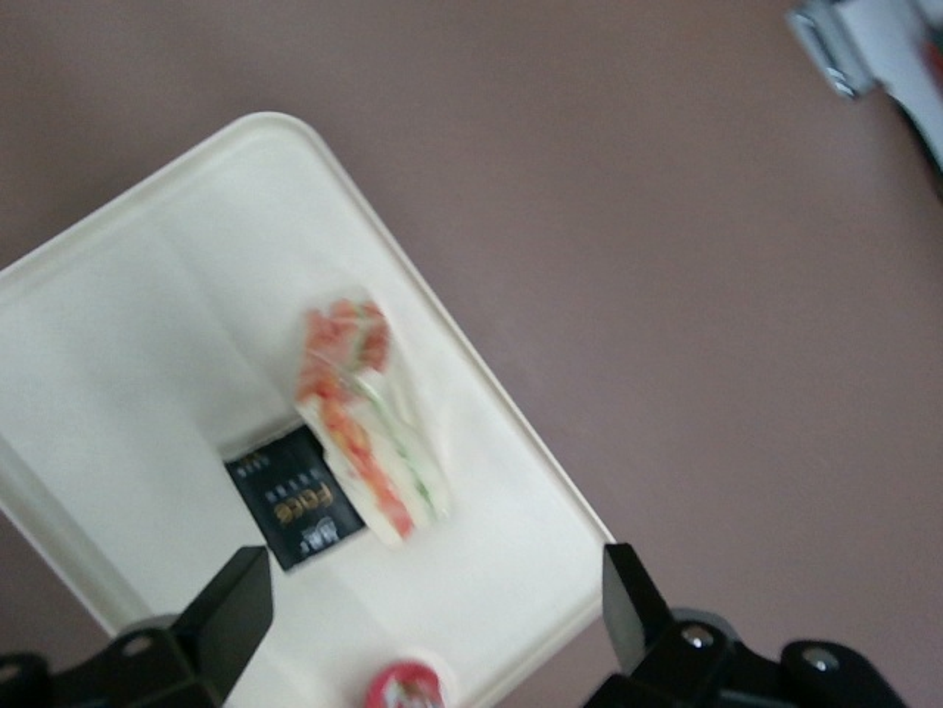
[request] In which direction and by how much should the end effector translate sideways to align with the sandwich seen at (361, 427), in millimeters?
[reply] left 60 millimeters
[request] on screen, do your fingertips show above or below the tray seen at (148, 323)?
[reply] below
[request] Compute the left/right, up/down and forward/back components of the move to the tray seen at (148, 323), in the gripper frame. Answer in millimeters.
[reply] left 187 millimeters, up 48 millimeters and forward 186 millimeters
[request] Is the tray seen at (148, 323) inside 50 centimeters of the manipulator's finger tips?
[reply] yes
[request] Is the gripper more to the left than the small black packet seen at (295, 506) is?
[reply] no
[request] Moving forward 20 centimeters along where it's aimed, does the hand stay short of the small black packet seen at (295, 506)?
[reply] no
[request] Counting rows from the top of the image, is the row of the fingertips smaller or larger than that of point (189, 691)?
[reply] smaller
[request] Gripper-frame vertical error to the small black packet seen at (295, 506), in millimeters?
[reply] down 55 millimeters
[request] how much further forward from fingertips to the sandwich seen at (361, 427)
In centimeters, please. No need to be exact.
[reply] about 18 centimeters
